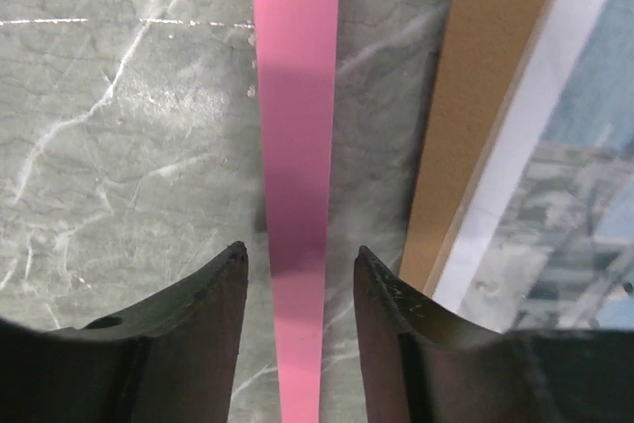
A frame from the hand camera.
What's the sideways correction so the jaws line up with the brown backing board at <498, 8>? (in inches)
For the brown backing board at <498, 8>: 2.2 inches to the right.

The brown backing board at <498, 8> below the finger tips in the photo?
No.

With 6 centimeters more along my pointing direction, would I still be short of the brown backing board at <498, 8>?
No

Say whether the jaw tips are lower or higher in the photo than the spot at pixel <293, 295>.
In the photo, the jaw tips appear higher than the spot at pixel <293, 295>.

